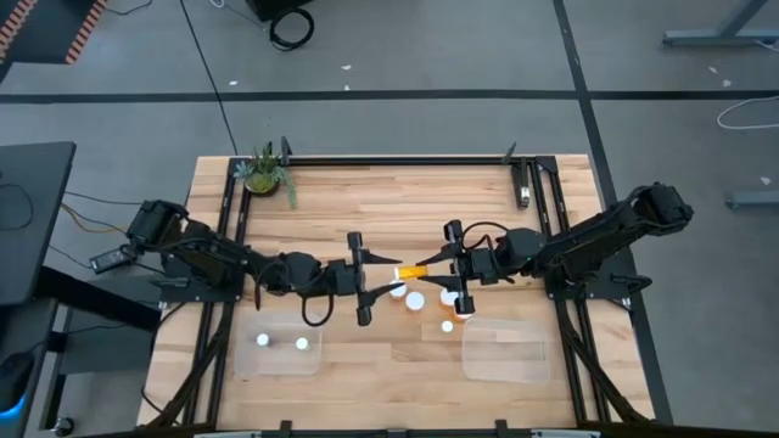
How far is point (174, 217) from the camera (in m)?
0.708
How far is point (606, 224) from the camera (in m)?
0.702
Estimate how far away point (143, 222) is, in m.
0.665
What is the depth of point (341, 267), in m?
0.689
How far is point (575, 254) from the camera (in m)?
0.890
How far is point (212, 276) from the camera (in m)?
0.881
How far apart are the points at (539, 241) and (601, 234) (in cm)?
11.3
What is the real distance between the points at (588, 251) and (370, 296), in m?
0.509
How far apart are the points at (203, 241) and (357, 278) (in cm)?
28.5
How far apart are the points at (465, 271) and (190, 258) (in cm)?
56.6
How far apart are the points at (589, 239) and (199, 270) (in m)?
0.819
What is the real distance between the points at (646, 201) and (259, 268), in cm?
73.5
